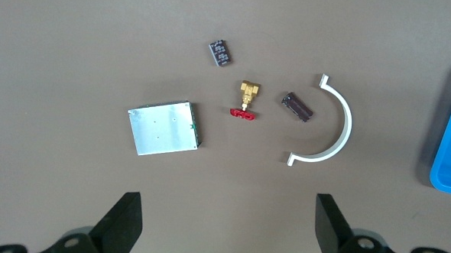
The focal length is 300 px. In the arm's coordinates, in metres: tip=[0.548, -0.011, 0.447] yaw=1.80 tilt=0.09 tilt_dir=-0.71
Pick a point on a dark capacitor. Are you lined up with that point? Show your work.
Dark capacitor: pixel (296, 108)
Where the gripper would land: (258, 97)
Gap right in the picture ≈ 0.076 m
Gap up in the picture ≈ -0.020 m
Picture right, in the arm's axes = (cos(yaw), sin(yaw)) = (cos(1.80), sin(1.80)) = (-0.227, 0.974)
Picture up, in the arm's axes = (-sin(yaw), cos(yaw)) = (-0.974, -0.227)
Move = gap right * picture right + gap up * picture up = 0.076 * (-0.227, 0.974) + (-0.020) * (-0.974, -0.227) = (0.002, 0.079) m
New position = tip + move = (0.548, -0.011) + (0.002, 0.079) = (0.550, 0.068) m
Length of the move = sqrt(0.002^2 + 0.079^2) = 0.079 m
Lined up (within 0.02 m)? 0.079 >= 0.02, so no
